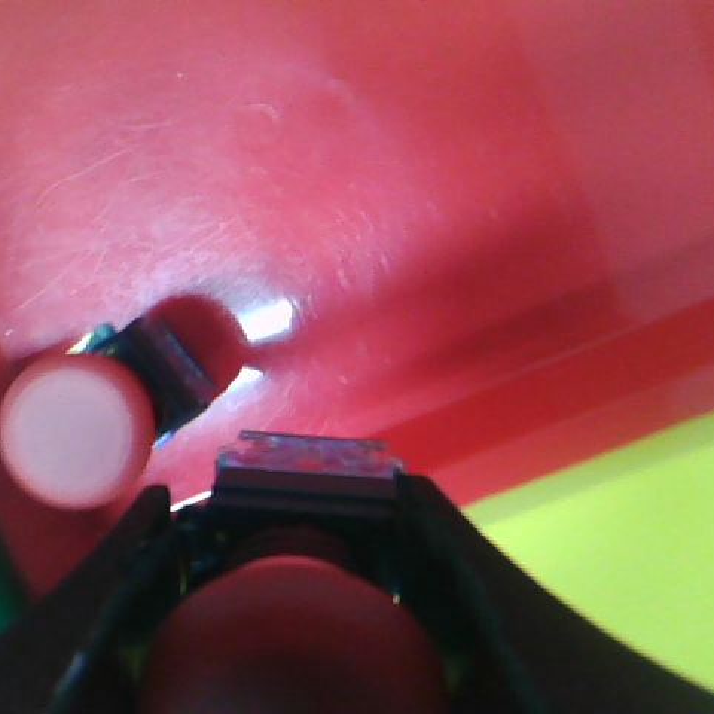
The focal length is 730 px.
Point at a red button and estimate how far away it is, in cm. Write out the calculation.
Pixel: (284, 631)
Edge pixels: (156, 634), (426, 634)
Size in pixels = 426 - 156 = 270 px
Actual size ~ 3.2 cm
Depth = focal length * actual size / size in pixels = 730 * 3.2 / 270 = 8.7 cm
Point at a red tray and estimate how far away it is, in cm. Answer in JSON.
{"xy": [330, 179], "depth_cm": 24.2}
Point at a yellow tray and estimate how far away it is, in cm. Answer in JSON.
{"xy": [643, 549], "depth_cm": 24.7}
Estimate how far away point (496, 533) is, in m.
0.251
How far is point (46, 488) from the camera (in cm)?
18.2
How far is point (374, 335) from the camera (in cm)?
24.7
